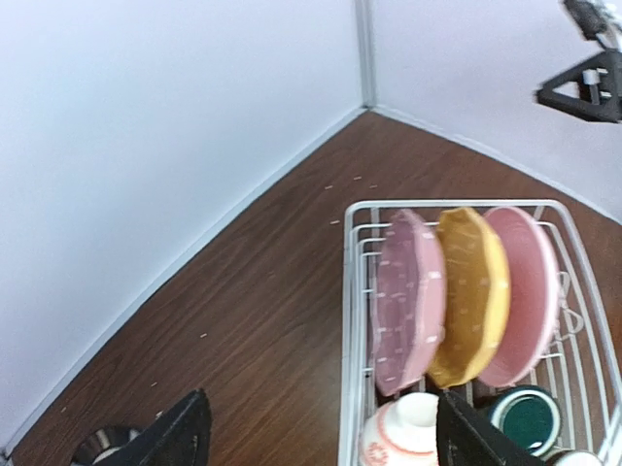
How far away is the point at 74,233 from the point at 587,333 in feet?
2.54

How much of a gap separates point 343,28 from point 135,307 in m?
0.69

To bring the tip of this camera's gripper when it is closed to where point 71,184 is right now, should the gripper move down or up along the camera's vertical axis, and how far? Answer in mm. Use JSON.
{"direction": "up", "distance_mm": 133}

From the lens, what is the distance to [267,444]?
354 mm

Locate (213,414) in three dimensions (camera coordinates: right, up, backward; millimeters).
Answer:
(-142, -229, -383)

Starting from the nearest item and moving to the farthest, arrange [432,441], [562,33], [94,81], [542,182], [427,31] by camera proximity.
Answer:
[432,441], [94,81], [562,33], [427,31], [542,182]

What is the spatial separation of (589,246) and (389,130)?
479 mm

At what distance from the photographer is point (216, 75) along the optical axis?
1.486 ft

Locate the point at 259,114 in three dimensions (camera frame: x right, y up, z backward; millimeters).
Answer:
(-108, 235, -558)

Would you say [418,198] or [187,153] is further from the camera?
[418,198]

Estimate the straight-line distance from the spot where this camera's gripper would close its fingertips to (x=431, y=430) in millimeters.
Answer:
216

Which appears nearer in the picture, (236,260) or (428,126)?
(236,260)

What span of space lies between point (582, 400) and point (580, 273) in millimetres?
213

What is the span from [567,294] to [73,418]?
823 mm

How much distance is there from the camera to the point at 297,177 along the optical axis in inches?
24.88

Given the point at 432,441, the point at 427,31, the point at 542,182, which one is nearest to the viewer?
the point at 432,441

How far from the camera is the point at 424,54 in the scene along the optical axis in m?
0.60

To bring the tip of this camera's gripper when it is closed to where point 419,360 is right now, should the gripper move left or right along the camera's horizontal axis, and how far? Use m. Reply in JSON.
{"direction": "right", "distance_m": 0.083}

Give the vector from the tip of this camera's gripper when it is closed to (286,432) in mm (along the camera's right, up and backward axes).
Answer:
(-43, -183, -268)

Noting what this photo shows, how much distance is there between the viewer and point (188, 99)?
43.8cm

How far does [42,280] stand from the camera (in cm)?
36.4

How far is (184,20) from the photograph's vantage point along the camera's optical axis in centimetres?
36.5

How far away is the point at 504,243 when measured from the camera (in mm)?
311

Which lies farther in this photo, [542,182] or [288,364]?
[542,182]

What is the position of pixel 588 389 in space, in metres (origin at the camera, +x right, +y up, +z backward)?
(0.376, -0.205, -0.318)

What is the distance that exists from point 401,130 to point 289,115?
25.3cm

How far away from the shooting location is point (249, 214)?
0.59 m
